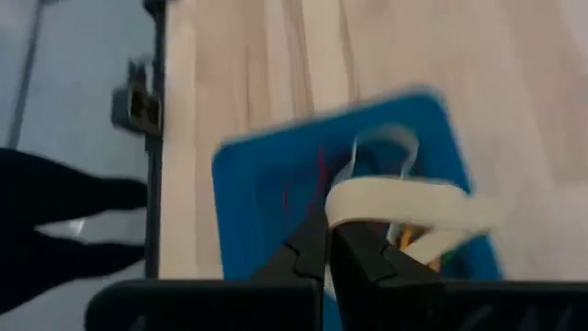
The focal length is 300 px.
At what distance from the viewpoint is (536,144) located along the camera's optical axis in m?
0.245

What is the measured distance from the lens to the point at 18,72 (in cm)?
176.7

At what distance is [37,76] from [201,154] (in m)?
2.032

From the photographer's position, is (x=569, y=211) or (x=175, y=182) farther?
(x=175, y=182)

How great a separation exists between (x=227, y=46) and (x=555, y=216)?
365 mm

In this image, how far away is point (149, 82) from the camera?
1.193 feet

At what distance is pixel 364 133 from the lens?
258mm

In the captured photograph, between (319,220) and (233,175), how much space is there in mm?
190

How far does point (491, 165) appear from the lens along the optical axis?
25.1 centimetres

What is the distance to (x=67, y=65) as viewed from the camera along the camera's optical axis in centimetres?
167.2

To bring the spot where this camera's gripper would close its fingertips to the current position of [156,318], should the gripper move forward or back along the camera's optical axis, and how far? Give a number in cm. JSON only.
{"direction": "back", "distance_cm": 7.4}

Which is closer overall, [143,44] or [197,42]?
[197,42]

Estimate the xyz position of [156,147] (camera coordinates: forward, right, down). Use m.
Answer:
(0.350, -0.164, -0.023)

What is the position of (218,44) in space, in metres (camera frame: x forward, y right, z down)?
(0.365, -0.095, -0.151)

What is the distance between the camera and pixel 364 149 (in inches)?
10.99

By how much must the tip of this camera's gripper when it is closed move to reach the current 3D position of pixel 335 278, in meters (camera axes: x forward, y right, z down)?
(-0.022, 0.001, 0.014)

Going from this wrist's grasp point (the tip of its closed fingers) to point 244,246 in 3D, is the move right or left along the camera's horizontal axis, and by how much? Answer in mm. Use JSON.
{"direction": "left", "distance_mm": 55}

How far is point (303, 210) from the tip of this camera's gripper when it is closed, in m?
0.177

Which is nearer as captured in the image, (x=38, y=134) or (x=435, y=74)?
(x=435, y=74)

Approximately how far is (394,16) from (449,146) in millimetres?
177

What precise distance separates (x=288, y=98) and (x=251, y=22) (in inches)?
4.69

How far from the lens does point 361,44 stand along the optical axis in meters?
0.312

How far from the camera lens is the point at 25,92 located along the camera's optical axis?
1708 millimetres

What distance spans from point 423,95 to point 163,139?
0.285 meters

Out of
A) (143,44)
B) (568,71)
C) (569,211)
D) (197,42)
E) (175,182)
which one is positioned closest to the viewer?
(569,211)

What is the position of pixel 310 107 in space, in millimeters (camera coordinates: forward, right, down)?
(310, 15, -63)

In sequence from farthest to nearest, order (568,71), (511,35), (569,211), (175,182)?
(175,182) → (511,35) → (568,71) → (569,211)
